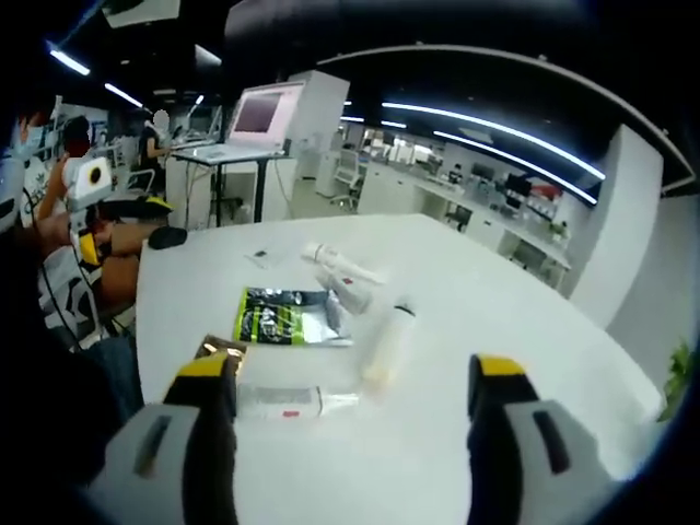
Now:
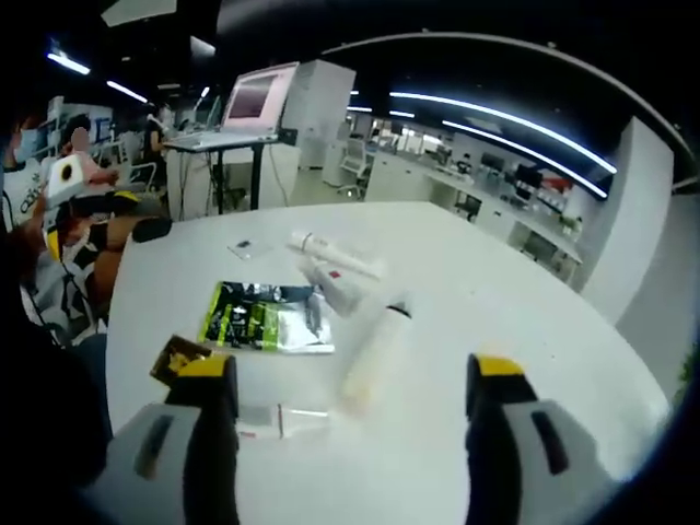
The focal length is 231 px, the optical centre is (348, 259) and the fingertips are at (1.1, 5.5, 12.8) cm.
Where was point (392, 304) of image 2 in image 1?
[398, 305]
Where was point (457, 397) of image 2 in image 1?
[460, 395]
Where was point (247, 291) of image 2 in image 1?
[271, 296]
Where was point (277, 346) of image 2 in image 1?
[304, 341]
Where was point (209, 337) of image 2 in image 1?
[243, 335]
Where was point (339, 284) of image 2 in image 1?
[352, 290]
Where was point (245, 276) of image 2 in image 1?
[266, 282]
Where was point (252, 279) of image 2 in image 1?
[273, 285]
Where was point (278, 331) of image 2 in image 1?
[303, 330]
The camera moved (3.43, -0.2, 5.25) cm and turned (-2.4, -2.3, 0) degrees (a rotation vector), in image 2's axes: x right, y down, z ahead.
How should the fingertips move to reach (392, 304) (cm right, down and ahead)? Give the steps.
Match in image 1: (398, 305)
Lens distortion: too large to triangulate
Depth by eye ~ 34.4 cm
Right of the camera ~ 6.7 cm
Down from the camera ~ 7.0 cm
From the fingertips = (right, down, depth) - fingertips = (6.7, 7.0, 34.4) - (1.1, 5.5, 12.8) = (5.6, 1.5, 21.6) cm
If I closed now, would that point be between the fingertips? no
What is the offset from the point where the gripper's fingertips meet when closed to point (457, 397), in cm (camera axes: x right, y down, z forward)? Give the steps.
Match in image 1: (460, 395)
Lens distortion: too large to triangulate
Depth by eye ~ 21.2 cm
Right of the camera ~ 12.8 cm
Down from the camera ~ 16.3 cm
From the fingertips = (right, down, depth) - fingertips = (12.8, 16.3, 21.2) - (1.1, 5.5, 12.8) = (11.7, 10.8, 8.4) cm
If I closed now, would that point be between the fingertips? no
